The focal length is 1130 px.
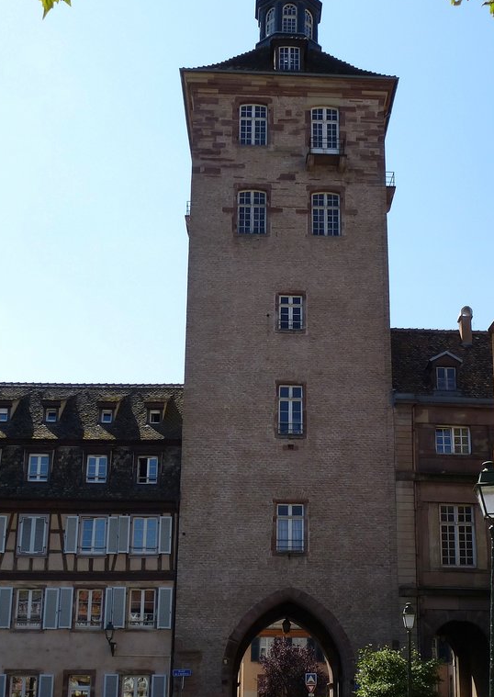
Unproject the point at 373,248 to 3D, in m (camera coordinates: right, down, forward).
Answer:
(4.33, -3.43, 38.47)

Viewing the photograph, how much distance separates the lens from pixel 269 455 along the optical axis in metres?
36.0

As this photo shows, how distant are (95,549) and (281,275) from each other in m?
10.8

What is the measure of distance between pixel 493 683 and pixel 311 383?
25.7 m

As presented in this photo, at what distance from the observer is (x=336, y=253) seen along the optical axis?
38.4 m

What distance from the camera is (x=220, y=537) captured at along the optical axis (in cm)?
3523

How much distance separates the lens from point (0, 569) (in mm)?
36147

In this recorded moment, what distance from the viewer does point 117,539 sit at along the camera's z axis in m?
36.3

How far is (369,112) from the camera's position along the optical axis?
4005 cm

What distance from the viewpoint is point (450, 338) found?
40.5 meters

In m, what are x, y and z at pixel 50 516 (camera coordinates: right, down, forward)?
(-6.29, 5.40, 36.67)

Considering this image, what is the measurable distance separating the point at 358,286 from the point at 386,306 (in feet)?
3.83

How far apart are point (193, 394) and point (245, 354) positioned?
84.6 inches

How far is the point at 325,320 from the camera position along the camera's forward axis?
37542mm

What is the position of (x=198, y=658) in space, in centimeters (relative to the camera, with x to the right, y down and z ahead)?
(-144, 935, 3435)

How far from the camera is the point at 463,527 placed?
35.5 metres

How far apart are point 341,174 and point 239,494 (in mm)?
11877

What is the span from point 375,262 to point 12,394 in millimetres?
13615
